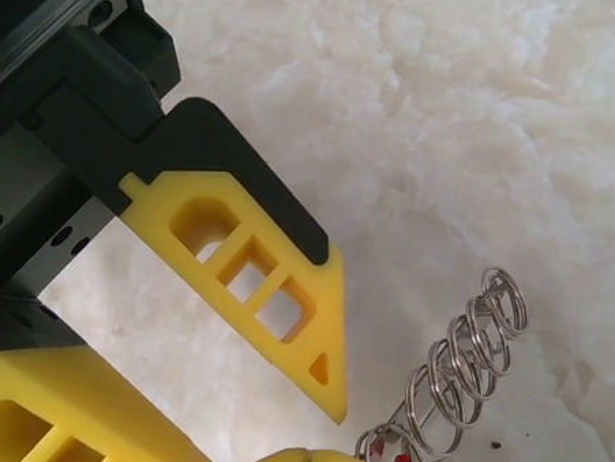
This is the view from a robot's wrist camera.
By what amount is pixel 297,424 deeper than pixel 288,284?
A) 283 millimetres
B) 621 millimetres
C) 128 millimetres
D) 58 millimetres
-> C
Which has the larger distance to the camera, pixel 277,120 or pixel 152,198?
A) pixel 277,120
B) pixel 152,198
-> A
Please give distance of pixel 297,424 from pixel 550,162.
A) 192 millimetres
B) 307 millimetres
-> A
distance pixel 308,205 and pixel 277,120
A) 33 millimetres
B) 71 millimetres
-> B
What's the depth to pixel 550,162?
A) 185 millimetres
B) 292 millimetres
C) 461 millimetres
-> B
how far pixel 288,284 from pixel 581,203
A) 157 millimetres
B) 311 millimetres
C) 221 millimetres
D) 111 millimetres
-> C
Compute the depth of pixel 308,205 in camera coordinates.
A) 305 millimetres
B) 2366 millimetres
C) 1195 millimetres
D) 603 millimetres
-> A
